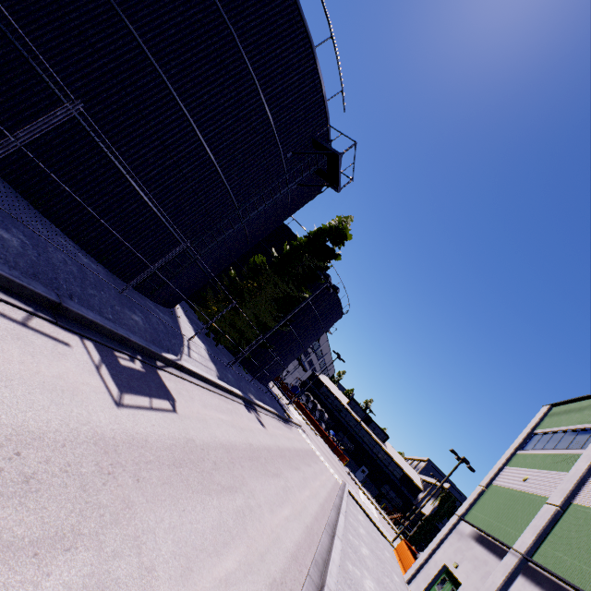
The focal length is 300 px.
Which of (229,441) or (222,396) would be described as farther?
(222,396)

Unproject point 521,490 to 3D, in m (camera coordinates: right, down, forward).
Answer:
(12.05, 10.42, 15.77)

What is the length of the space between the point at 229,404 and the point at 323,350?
60862 millimetres

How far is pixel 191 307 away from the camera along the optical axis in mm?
27203

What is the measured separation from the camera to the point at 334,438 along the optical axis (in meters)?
56.1

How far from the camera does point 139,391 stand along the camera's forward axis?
6.91 meters

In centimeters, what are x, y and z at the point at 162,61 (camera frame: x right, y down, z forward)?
(-452, -798, 1008)

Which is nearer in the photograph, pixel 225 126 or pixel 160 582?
pixel 160 582

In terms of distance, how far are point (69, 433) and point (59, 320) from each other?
9.24 ft

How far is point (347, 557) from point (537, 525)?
26.3ft

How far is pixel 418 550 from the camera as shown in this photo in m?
48.3

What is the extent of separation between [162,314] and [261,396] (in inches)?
515

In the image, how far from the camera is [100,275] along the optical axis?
10453 millimetres

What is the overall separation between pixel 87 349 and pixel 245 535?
5135mm

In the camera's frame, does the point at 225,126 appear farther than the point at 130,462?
Yes

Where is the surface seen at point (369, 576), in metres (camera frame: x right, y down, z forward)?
(3.27, 12.36, 12.98)

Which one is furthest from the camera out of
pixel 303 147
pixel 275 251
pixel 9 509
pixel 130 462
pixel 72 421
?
pixel 275 251

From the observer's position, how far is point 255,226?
54.2 feet

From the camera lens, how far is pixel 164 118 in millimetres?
10609

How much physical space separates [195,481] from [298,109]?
563 inches

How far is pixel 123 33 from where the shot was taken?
9477 millimetres

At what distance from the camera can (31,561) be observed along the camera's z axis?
268 cm

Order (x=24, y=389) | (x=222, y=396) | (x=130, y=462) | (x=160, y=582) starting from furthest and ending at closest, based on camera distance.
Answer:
(x=222, y=396), (x=130, y=462), (x=24, y=389), (x=160, y=582)
